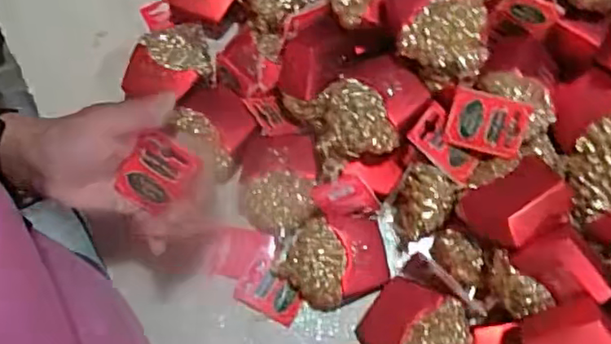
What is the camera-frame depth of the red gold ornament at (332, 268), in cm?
51.9
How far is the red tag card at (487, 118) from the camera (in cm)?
48.2
